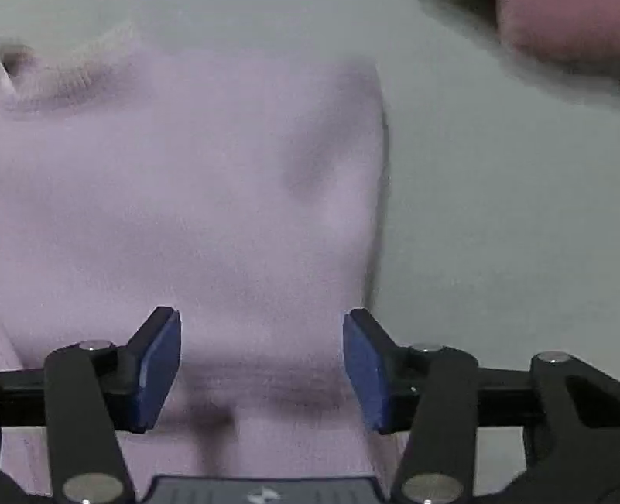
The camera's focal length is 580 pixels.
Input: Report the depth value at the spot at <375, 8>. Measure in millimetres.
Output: 475
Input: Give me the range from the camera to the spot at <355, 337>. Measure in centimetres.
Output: 11.8
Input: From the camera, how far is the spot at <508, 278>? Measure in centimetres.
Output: 24.7
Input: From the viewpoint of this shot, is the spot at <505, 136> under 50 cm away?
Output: yes
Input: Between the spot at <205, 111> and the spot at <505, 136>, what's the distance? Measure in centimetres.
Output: 17.6
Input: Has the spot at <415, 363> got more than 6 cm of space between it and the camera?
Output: yes
